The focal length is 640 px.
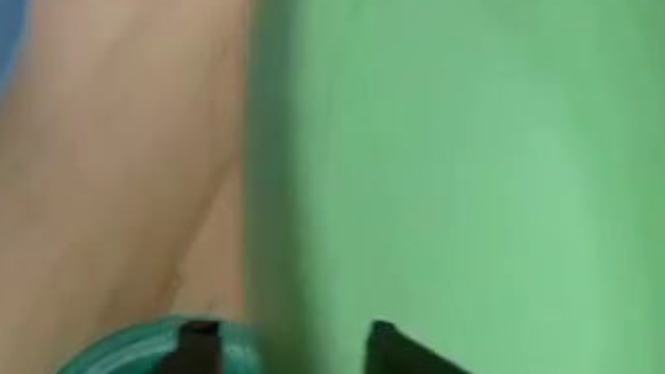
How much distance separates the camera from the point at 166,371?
8.2 centimetres

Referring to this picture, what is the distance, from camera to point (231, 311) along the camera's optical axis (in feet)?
0.908

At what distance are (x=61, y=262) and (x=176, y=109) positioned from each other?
0.089m

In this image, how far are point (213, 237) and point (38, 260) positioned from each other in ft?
0.257

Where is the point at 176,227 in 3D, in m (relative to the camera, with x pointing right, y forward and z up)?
(-0.068, 0.271, -0.018)

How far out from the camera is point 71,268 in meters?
0.237

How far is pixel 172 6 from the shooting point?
11.91 inches

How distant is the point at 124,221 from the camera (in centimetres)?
25.7

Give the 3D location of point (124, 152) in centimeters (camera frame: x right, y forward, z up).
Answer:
(-8.9, 26.5, 1.5)

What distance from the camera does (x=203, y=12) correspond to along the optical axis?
1.027ft

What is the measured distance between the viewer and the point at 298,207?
0.343ft

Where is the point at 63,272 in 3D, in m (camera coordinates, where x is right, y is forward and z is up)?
(-0.105, 0.235, -0.033)

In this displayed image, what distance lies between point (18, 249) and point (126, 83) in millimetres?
89

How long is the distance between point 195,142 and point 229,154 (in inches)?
0.70

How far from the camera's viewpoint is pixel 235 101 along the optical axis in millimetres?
309

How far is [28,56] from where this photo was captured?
0.250 metres

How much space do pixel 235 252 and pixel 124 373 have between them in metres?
0.075

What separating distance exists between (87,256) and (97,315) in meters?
0.024
